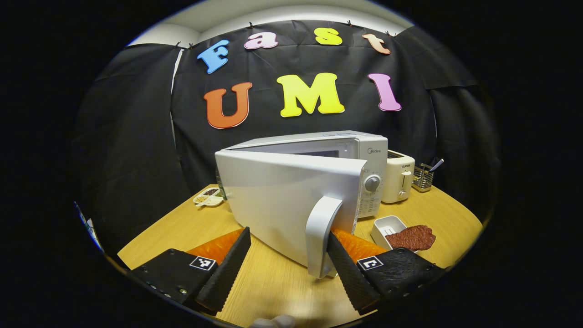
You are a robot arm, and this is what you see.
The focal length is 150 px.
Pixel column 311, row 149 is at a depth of 0.282 m.
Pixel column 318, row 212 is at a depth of 0.122 m.
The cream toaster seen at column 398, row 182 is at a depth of 0.342 m.
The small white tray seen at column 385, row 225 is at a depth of 0.280 m.
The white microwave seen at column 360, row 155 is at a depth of 0.272 m.
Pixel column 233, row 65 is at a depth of 0.622 m.
